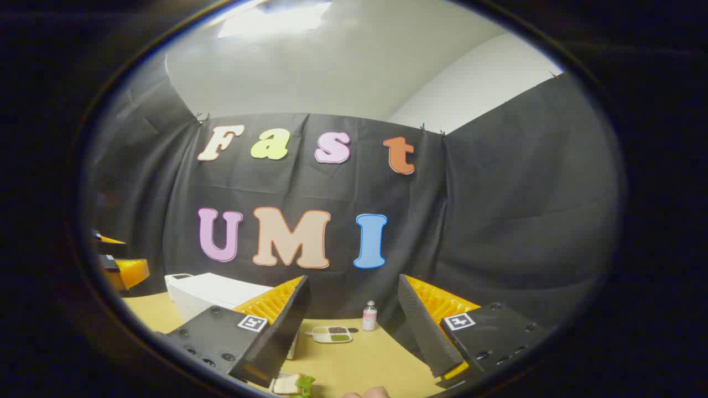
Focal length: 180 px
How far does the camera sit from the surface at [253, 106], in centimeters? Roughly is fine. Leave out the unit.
157
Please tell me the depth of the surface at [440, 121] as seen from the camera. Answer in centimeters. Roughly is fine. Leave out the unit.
117
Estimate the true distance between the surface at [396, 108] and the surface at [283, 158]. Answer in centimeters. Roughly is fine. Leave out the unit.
173
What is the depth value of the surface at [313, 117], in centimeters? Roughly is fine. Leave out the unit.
97
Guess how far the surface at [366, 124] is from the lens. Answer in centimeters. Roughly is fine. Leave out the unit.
100
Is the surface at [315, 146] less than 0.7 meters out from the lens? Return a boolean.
False
